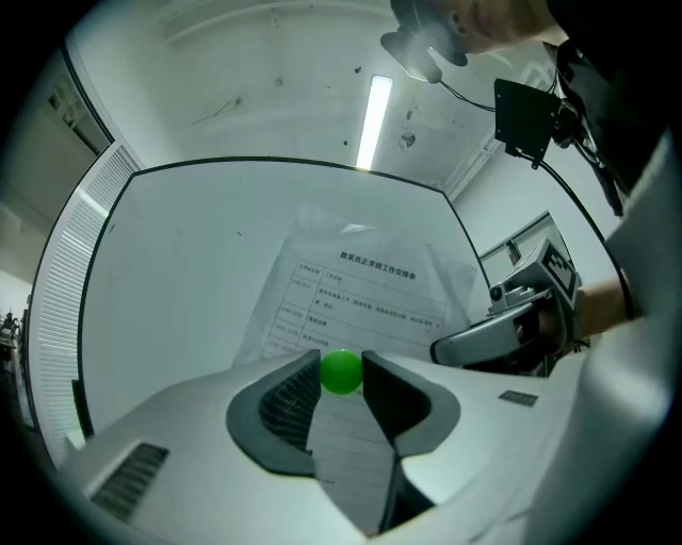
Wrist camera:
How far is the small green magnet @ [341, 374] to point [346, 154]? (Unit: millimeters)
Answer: 2664 millimeters
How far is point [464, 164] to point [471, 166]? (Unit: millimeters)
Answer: 117 millimeters
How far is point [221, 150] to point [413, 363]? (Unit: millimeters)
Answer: 2743 millimeters
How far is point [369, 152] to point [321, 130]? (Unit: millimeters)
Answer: 840 millimeters
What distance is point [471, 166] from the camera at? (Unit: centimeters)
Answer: 156.7 centimeters
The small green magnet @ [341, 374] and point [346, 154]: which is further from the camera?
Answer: Point [346, 154]
